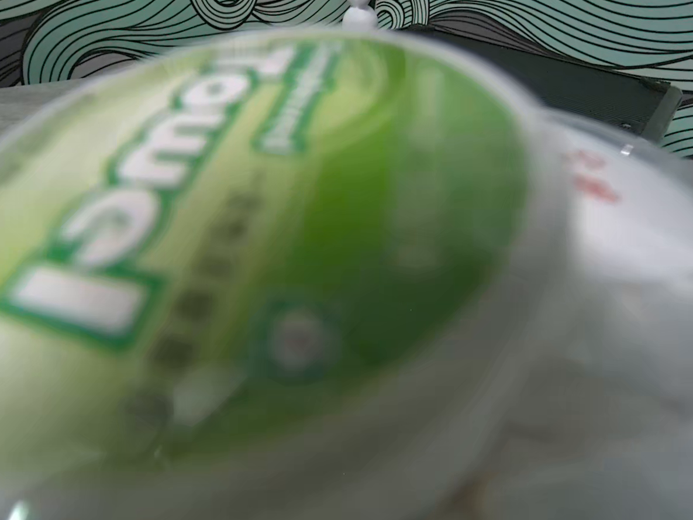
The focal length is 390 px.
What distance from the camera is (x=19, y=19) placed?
1.372ft

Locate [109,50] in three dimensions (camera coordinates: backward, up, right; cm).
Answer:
(-49.6, 26.0, -31.7)

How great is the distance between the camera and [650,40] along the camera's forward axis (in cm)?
49.8

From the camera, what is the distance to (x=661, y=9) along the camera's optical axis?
485 mm

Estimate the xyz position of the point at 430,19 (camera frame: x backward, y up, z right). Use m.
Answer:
(-0.675, 0.361, 0.129)

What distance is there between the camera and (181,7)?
53.8cm

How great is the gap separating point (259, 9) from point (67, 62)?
0.30 metres

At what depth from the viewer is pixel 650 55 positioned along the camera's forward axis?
1.644 feet

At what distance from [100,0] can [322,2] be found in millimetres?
362

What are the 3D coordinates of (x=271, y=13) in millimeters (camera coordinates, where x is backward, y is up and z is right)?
(-636, 369, -125)

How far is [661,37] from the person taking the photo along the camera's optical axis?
1.611ft

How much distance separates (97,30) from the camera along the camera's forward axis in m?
0.48

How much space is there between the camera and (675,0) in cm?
47.7

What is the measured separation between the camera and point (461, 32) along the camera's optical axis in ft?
2.11
